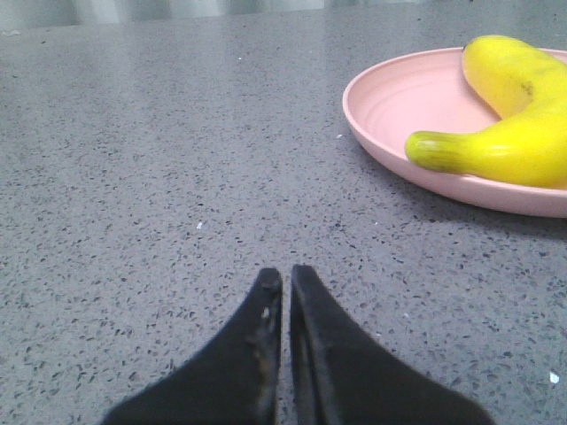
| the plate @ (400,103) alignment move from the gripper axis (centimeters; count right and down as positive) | 8.7, -2.3 |
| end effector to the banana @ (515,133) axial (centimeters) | 8.7 |
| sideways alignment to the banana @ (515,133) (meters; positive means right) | 0.101 |
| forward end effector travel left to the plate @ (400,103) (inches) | 8.6 |
